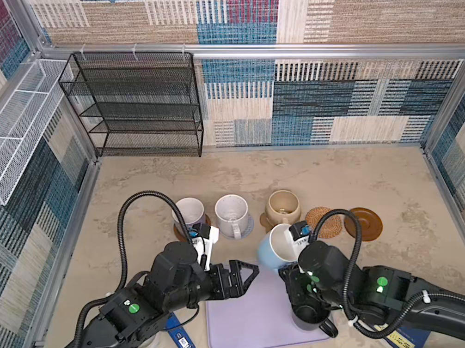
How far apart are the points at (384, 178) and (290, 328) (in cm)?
57.1
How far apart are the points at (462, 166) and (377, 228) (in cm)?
34.7
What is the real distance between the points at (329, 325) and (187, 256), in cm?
38.8
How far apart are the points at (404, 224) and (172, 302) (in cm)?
74.9
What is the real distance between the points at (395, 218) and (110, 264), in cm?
82.9
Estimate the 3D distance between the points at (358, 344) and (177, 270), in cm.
51.8
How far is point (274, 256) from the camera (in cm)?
70.9
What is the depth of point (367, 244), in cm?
99.3
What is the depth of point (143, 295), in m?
0.582
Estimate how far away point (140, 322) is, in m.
0.521
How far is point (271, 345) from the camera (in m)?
0.822
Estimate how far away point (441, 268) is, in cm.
93.9
